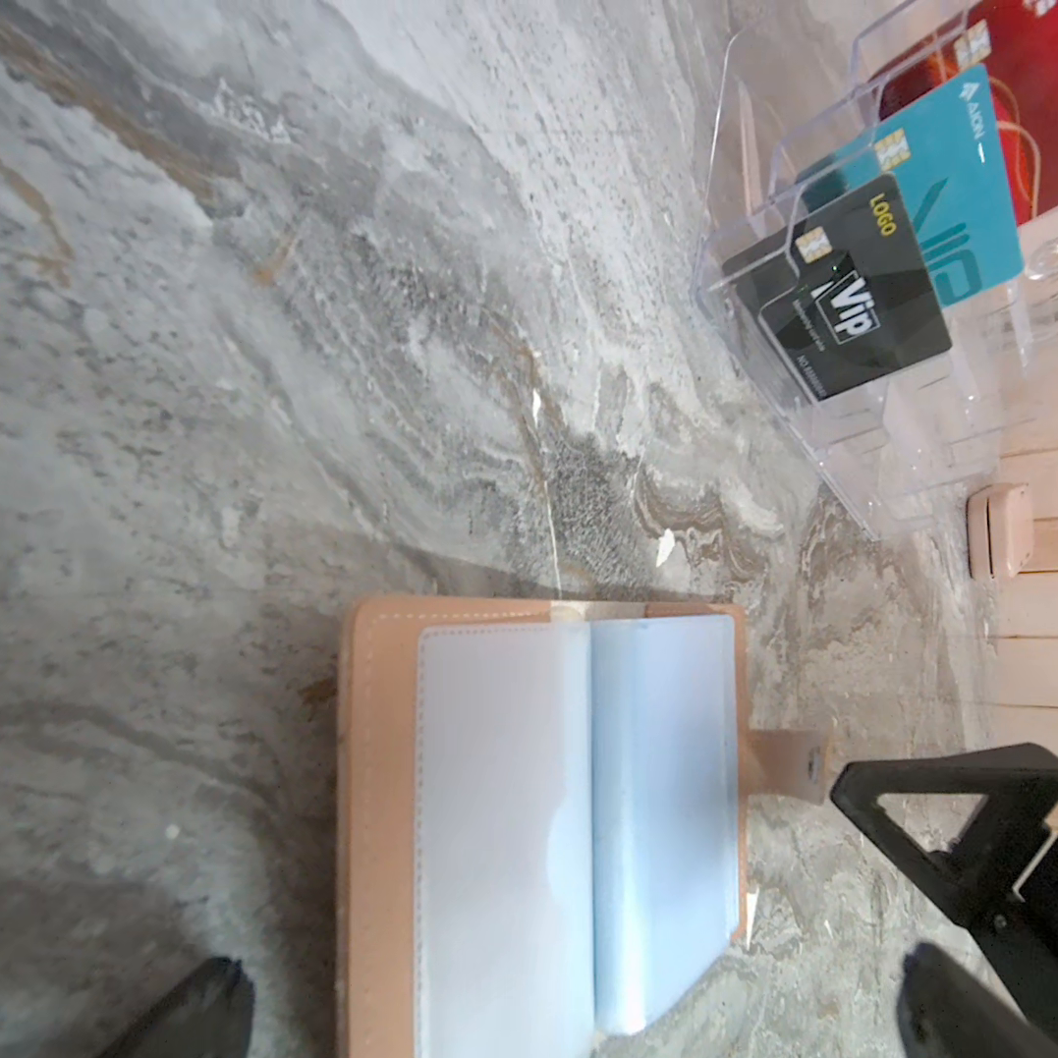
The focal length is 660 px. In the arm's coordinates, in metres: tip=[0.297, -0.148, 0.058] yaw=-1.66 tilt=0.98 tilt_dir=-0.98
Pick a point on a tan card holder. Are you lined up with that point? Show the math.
Tan card holder: at (503, 867)
Where the gripper would land if lowered vertically: (446, 927)
Error right in the image ≈ 0.014 m
Error up in the image ≈ 0.006 m
Image right, in the arm's axes = (cos(yaw), sin(yaw)) = (cos(-1.66), sin(-1.66)) = (-0.089, -0.996)
Image up, in the arm's axes = (-sin(yaw), cos(yaw)) = (0.996, -0.089)
Move = error right * image right + error up * image up = 0.014 * (-0.089, -0.996) + 0.006 * (0.996, -0.089) = (0.005, -0.014) m
Goal = tip + move = (0.297, -0.148) + (0.005, -0.014) = (0.302, -0.162) m
Length of the move = sqrt(0.005^2 + (-0.014)^2) = 0.015 m
Lined up (within 0.02 m)? 0.015 < 0.02, so yes
